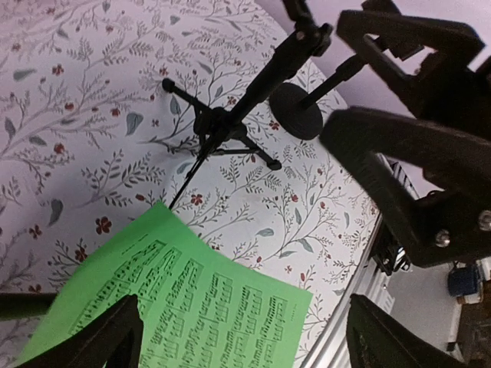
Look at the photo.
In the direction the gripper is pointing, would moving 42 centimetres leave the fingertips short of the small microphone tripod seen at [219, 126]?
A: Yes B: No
B
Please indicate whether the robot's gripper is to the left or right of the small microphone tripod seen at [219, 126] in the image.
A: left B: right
B
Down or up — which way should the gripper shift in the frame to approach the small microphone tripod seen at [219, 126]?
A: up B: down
A
